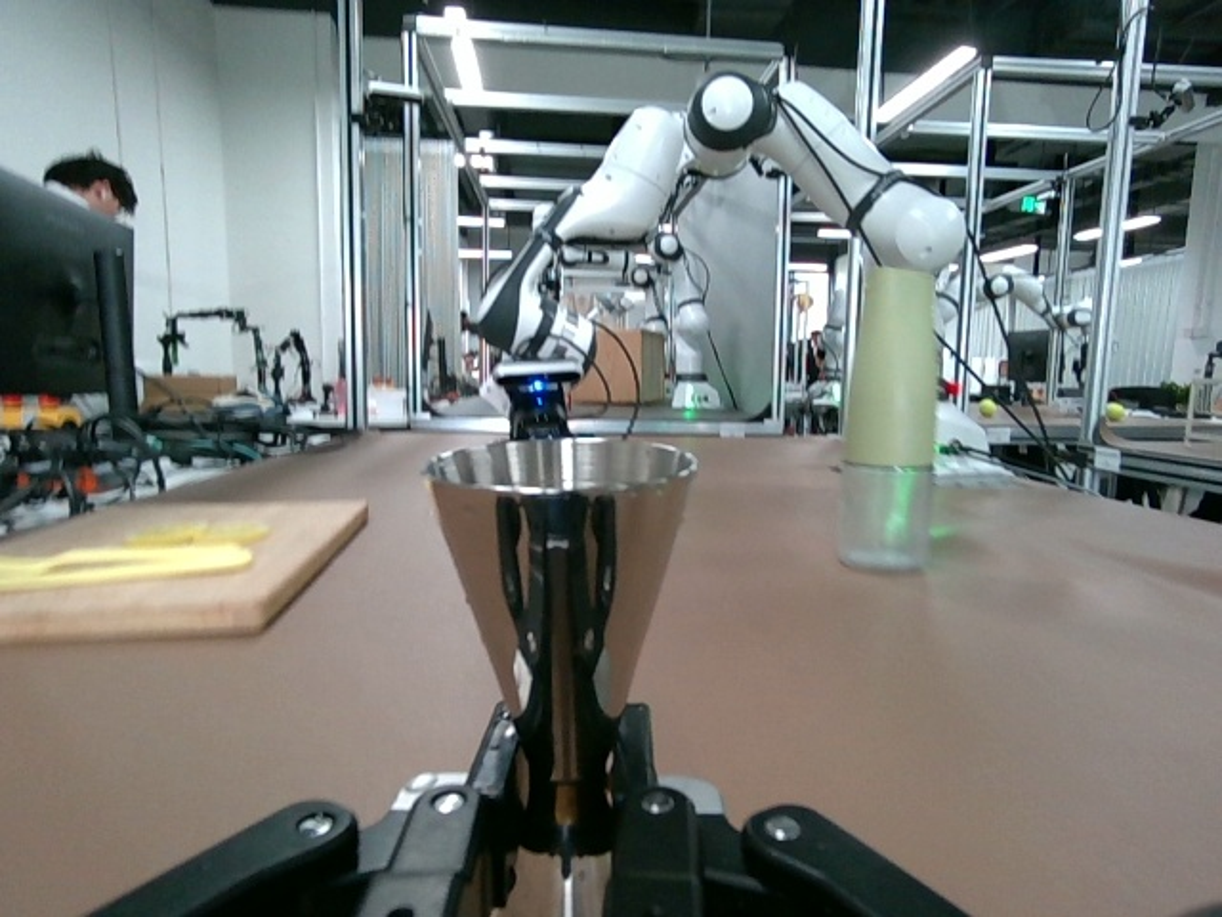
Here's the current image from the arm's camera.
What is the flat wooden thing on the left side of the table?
a cutting board
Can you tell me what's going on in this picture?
A gripper holds a shiny metal cup over a brown table in a robotics lab, with a white robot arm, a cutting board and a tall pale green object on a clear base nearby.
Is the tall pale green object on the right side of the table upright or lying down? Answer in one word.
upright
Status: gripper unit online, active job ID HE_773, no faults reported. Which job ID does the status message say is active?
HE_773
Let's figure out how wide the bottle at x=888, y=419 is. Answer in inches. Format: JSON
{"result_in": 2.5}
